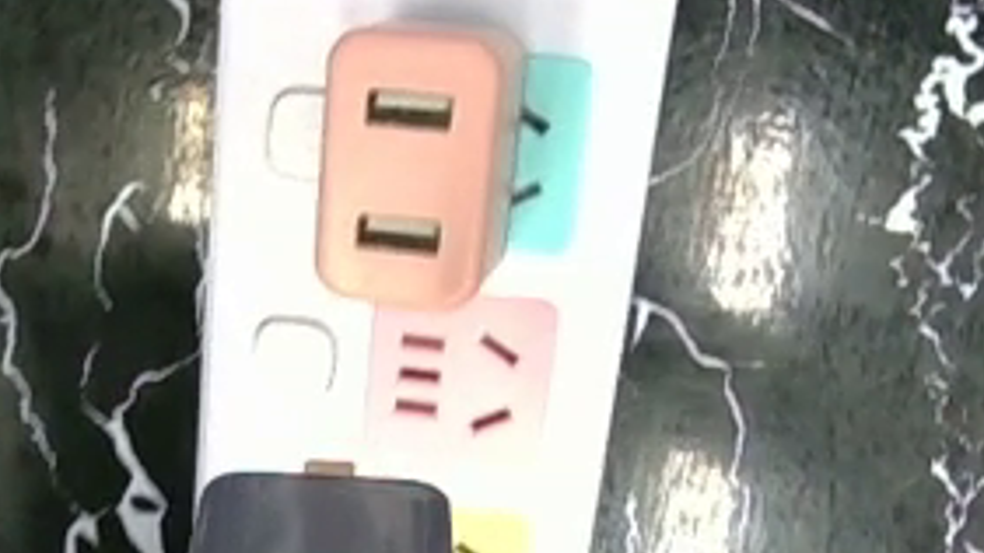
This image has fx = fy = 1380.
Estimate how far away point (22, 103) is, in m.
0.284
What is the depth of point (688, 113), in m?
0.261
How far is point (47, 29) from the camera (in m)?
0.278
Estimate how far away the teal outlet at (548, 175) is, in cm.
23.2
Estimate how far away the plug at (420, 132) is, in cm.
19.7
